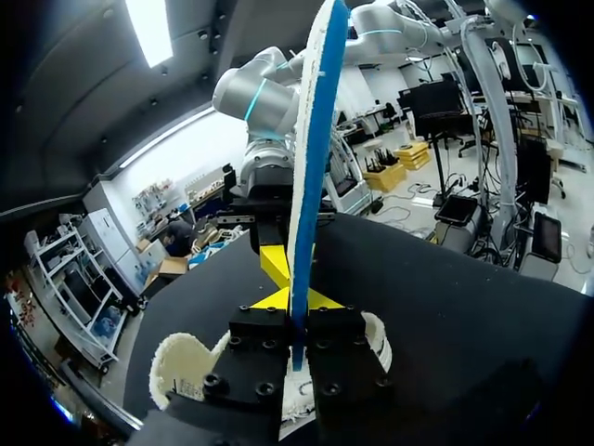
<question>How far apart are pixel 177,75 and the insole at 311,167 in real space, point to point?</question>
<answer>approx. 4644 mm</answer>
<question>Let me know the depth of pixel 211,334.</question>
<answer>approx. 278 mm</answer>
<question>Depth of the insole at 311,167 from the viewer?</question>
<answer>approx. 60 mm</answer>
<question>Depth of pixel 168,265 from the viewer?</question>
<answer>approx. 1201 mm</answer>
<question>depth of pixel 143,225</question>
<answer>approx. 3451 mm</answer>
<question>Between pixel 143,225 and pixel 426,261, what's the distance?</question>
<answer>approx. 4920 mm</answer>
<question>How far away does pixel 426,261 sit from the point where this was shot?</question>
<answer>approx. 226 mm</answer>
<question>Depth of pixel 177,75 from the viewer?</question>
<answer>approx. 2656 mm</answer>
